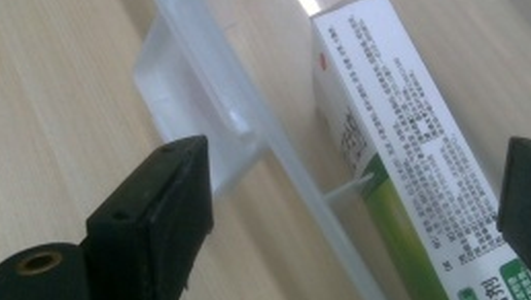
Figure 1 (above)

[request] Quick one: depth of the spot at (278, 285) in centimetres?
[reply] ~22.6 centimeters
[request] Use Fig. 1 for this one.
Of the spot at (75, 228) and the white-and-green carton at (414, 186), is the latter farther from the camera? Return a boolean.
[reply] False
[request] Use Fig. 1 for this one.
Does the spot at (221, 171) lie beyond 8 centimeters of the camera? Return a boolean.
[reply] True
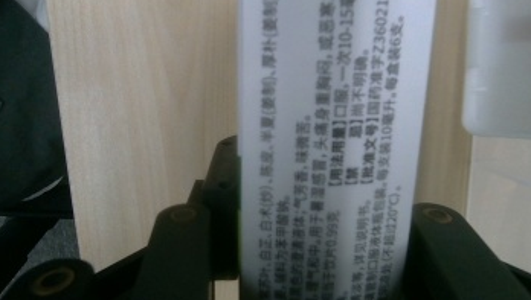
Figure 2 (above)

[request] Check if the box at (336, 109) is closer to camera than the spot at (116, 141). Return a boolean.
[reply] True
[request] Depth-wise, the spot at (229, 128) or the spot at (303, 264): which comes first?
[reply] The spot at (303, 264)
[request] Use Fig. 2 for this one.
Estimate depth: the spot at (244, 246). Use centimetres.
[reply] ~6.5 centimeters
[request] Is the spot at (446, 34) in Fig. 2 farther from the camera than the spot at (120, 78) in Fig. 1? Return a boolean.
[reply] False
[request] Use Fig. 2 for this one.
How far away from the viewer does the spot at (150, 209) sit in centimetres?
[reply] ~18.3 centimeters
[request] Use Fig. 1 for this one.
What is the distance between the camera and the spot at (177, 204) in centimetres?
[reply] ~8.3 centimeters
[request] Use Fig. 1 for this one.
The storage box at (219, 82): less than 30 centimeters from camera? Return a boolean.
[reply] True
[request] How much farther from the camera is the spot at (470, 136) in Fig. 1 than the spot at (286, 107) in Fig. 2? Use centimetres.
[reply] 17.5 centimeters
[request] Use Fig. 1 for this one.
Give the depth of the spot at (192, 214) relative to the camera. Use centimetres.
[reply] ~9.0 centimeters
